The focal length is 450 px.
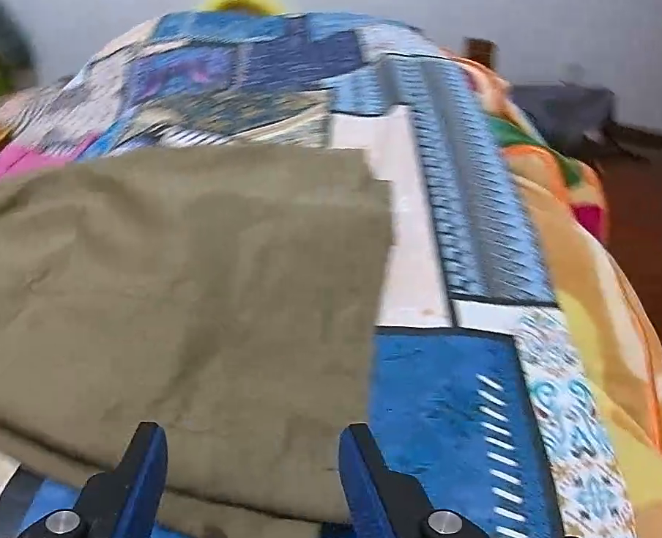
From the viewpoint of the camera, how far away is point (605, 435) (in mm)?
202

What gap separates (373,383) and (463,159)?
0.265 meters

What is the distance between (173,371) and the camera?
195 mm

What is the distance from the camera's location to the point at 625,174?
1.445 meters

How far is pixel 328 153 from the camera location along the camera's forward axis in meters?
0.394

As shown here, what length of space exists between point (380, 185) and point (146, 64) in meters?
0.558

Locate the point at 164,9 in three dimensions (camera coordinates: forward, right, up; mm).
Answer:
(1359, -543, 959)

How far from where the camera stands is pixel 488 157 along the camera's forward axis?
413mm

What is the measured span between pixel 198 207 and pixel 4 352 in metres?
0.153

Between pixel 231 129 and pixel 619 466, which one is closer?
pixel 619 466

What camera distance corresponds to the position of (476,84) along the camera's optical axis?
50.5cm

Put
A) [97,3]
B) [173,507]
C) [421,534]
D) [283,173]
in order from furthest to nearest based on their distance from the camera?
1. [97,3]
2. [283,173]
3. [173,507]
4. [421,534]

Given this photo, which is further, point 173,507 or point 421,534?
point 173,507

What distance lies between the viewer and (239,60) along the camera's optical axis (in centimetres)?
69.2

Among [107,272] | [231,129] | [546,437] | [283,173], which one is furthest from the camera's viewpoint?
[231,129]

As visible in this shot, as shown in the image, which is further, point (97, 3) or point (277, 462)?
point (97, 3)

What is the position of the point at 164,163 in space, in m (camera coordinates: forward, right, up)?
(0.331, -0.127, 0.086)

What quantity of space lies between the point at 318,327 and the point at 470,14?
5.229 feet

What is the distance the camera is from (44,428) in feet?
0.492

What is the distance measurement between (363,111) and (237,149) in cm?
18.6

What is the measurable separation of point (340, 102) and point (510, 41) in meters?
1.361

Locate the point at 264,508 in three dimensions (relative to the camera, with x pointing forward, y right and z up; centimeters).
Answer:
(15.9, -2.4, -9.3)

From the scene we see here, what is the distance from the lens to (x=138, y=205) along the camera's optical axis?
278mm
